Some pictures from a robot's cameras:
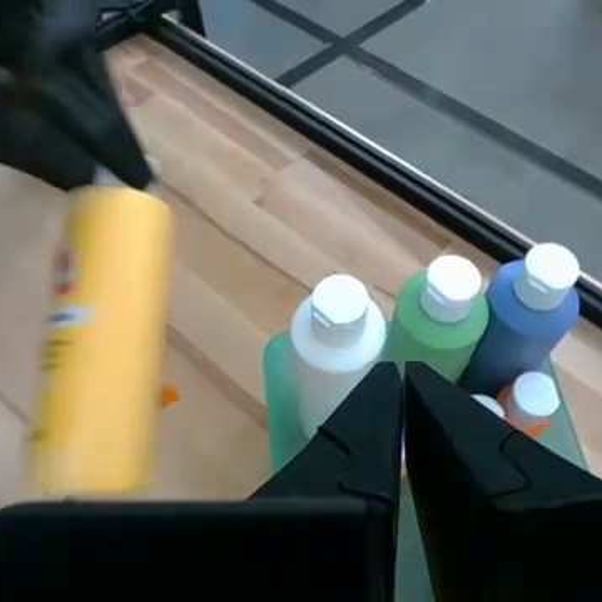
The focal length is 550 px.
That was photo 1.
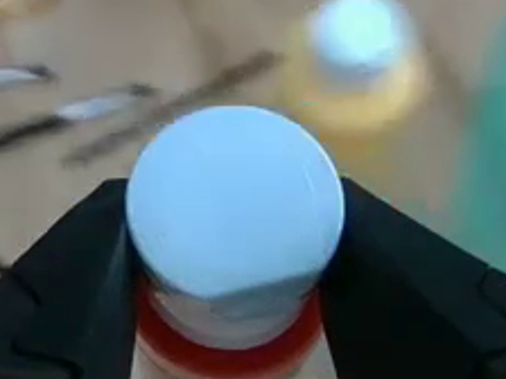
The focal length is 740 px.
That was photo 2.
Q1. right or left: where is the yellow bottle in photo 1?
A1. left

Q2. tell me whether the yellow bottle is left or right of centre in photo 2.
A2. right

